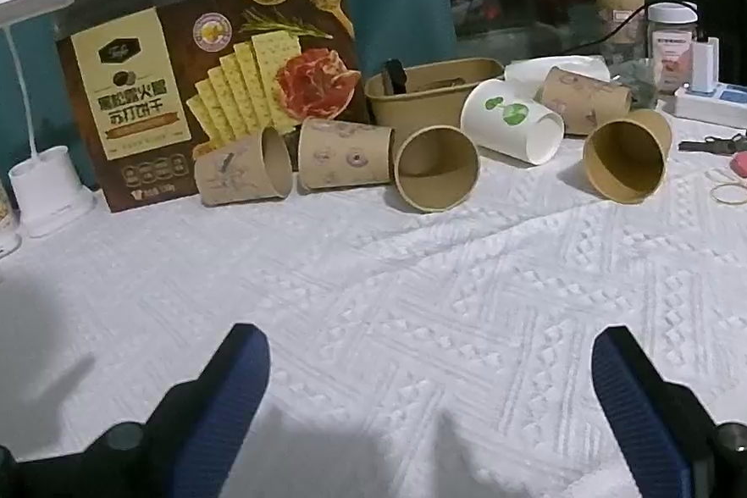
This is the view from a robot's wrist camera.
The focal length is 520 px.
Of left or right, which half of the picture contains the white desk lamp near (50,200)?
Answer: Left
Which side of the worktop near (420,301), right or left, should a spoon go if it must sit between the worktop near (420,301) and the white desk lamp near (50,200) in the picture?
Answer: Left
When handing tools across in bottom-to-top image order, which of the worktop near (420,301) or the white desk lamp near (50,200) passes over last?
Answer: The white desk lamp
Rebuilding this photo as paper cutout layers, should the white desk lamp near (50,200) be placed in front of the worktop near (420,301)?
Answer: No
